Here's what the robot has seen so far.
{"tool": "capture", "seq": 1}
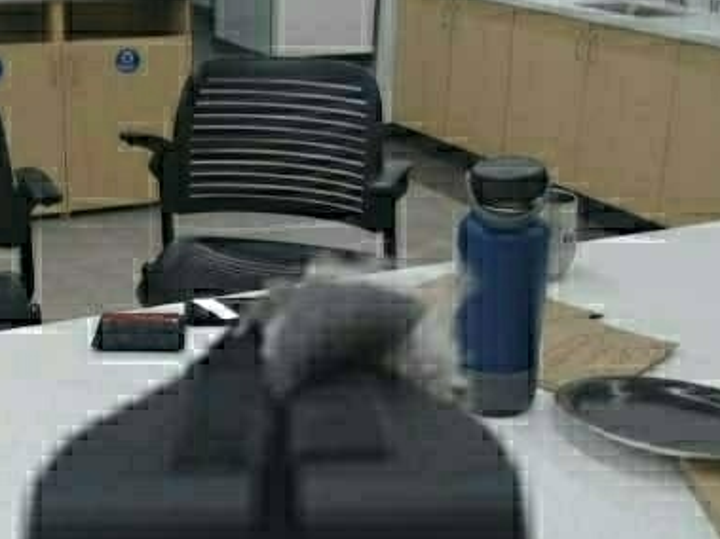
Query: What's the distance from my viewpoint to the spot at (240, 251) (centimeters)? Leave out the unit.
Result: 242
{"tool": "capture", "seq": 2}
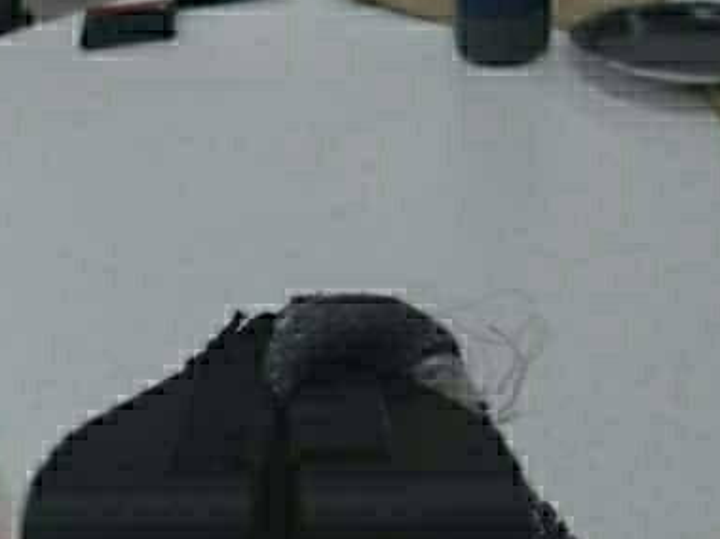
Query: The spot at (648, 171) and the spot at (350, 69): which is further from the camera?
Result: spot at (350, 69)
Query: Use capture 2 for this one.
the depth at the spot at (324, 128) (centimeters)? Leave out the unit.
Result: 102
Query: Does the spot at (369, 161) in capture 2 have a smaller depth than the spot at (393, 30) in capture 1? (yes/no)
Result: yes
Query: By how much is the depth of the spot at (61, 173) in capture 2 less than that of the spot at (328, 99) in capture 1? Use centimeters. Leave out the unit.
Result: 127
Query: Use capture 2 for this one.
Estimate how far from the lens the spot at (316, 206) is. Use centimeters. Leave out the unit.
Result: 93
